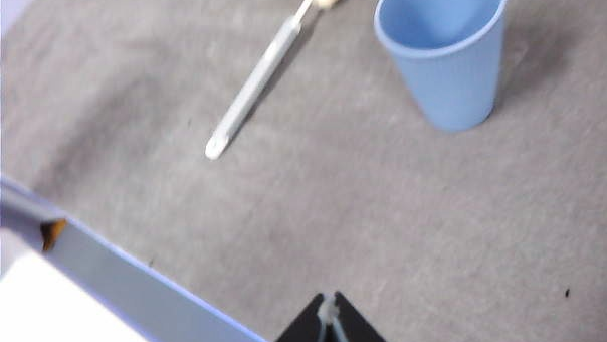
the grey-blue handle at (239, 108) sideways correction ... Left: 9.0 cm
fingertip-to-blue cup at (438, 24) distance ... 27.3 cm
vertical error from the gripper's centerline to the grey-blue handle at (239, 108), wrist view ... Up: 0.9 cm
